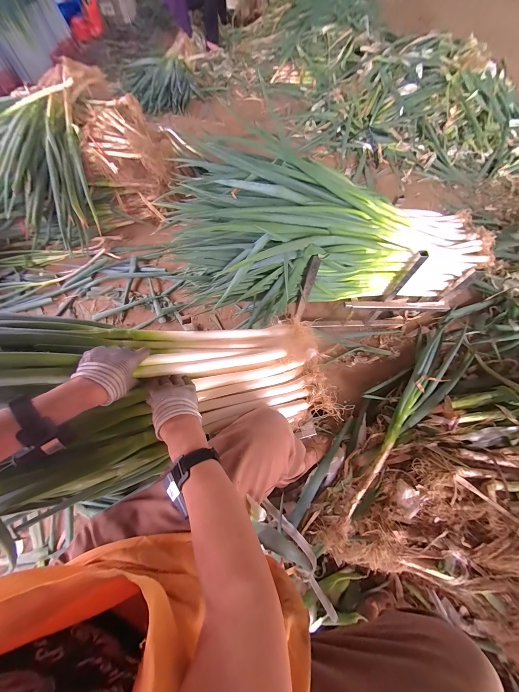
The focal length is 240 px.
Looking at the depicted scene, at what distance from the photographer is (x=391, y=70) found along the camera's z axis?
4.414ft

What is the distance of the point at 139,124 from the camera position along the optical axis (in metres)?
1.04

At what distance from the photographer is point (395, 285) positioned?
78.0 centimetres

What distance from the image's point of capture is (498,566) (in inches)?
21.13

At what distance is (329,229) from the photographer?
60.3cm

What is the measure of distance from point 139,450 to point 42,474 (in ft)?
0.43

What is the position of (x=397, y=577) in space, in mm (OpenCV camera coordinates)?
(367, 616, 644)

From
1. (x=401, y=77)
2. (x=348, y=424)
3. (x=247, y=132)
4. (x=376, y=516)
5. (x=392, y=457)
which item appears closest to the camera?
(x=376, y=516)

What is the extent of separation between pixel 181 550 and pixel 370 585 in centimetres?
61.6

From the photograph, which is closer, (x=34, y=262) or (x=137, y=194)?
(x=34, y=262)

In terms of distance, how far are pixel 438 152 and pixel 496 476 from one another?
1608 mm

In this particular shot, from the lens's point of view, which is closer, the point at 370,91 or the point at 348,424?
the point at 348,424

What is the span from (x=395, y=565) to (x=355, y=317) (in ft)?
2.63

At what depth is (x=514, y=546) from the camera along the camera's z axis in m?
0.53

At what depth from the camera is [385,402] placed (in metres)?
0.85

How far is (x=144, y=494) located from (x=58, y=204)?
1.33m

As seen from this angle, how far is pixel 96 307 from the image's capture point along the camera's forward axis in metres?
1.05

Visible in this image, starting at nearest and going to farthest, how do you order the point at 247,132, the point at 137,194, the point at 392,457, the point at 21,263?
the point at 392,457, the point at 21,263, the point at 137,194, the point at 247,132

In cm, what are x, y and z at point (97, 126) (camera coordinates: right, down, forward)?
(-68.3, -92.3, 102.2)

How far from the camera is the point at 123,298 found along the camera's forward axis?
107.4cm

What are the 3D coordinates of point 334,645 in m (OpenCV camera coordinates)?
(0.103, 0.411, 0.332)

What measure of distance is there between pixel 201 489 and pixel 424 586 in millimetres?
753

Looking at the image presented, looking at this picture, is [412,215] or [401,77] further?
[401,77]
